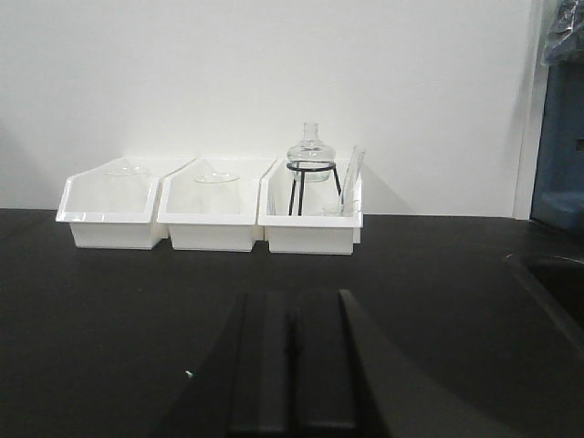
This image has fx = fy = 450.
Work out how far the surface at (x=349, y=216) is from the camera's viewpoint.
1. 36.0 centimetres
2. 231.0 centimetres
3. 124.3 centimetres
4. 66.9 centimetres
4.
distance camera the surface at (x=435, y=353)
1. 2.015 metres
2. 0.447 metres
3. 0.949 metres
2.
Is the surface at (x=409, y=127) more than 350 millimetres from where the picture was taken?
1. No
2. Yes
2.
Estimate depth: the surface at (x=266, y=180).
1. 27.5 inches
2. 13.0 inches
1.
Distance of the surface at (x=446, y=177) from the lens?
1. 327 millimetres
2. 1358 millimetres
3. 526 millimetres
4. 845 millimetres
4.
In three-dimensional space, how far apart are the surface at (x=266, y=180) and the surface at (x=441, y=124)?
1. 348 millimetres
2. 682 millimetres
1.
